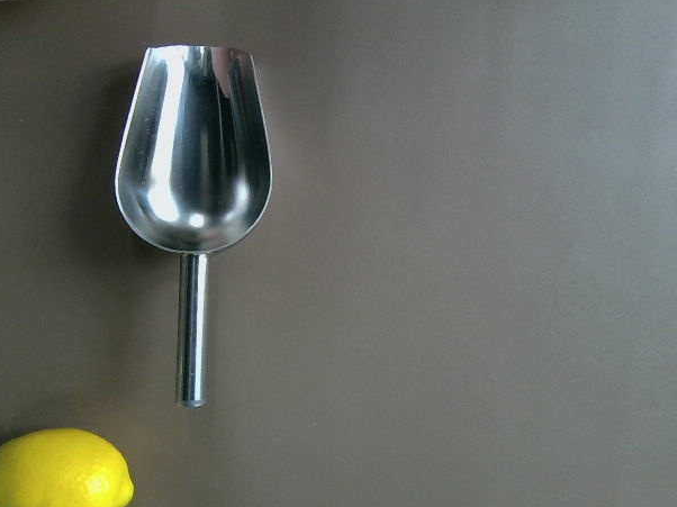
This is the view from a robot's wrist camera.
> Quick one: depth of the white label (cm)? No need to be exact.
I don't see the white label anywhere in the frame.
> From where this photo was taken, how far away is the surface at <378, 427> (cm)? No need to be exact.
Maybe 39 cm.
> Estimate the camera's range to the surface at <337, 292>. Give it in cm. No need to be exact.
Its depth is about 38 cm.
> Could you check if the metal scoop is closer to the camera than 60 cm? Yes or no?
Yes
